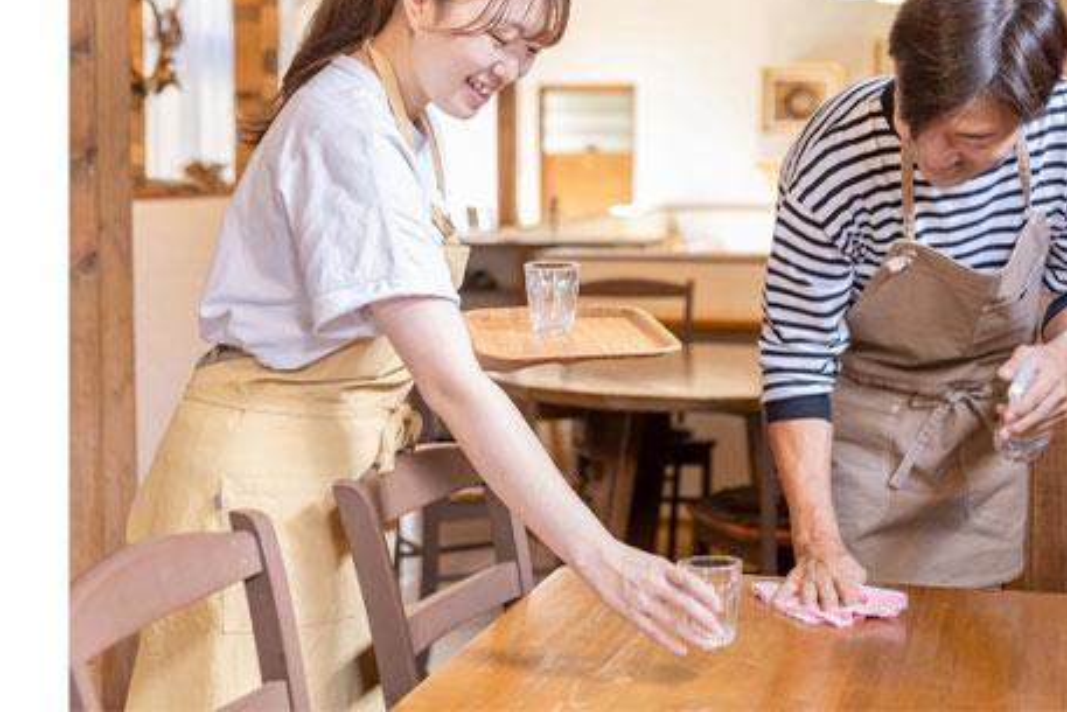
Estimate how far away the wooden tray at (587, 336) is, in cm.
319.5
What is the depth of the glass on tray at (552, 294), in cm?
327.9
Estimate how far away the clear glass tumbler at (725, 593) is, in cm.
178.5
